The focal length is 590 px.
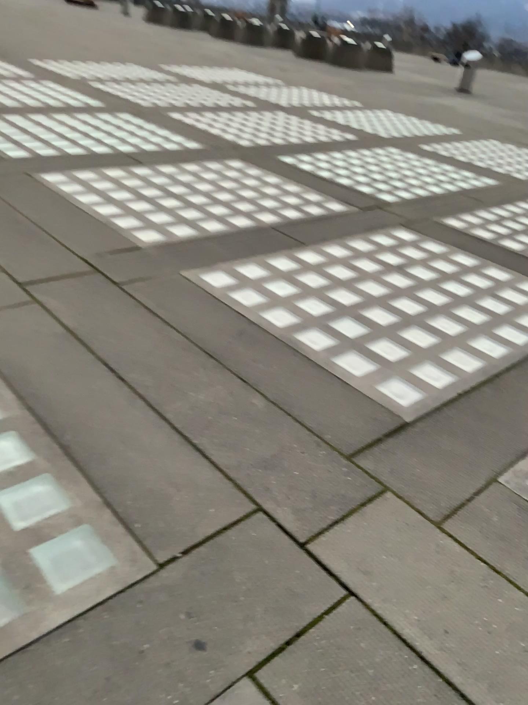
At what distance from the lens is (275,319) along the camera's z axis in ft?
10.4

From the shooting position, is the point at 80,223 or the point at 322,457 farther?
the point at 80,223

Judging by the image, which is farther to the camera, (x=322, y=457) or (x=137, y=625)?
(x=322, y=457)

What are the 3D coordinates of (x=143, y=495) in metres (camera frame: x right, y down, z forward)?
(-0.40, 0.50, 1.95)

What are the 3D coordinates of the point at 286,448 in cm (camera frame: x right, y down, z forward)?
(9, 40, 225)

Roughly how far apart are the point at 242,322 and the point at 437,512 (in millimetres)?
1454

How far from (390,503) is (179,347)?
126cm

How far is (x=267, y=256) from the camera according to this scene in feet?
12.9

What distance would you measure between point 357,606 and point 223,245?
2776 millimetres

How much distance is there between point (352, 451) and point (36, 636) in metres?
1.26

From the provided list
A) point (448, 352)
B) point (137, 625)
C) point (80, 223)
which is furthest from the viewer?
point (80, 223)

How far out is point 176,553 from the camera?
1.75 meters

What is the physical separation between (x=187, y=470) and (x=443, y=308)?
2162 mm

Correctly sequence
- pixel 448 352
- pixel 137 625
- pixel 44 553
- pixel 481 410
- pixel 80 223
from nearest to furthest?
pixel 137 625
pixel 44 553
pixel 481 410
pixel 448 352
pixel 80 223

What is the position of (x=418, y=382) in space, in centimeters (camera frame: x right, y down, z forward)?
(73, 18, 278)

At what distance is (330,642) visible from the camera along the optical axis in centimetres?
157

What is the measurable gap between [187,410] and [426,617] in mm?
1167

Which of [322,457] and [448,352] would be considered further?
[448,352]

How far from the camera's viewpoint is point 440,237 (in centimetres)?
484

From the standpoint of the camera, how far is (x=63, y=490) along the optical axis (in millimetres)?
1924

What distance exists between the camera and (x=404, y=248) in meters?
4.47

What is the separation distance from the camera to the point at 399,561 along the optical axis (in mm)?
1836

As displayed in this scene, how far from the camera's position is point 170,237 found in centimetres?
402
